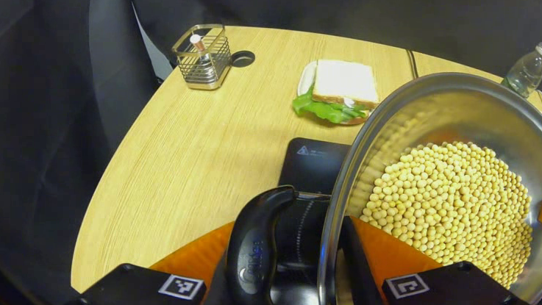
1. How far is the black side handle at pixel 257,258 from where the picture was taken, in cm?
10.2
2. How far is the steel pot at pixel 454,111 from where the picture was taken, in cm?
16.6
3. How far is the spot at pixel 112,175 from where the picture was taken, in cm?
28.7
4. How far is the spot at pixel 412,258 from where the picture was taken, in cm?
8.7
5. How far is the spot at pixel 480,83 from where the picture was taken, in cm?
13.8
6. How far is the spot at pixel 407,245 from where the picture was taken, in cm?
10.0
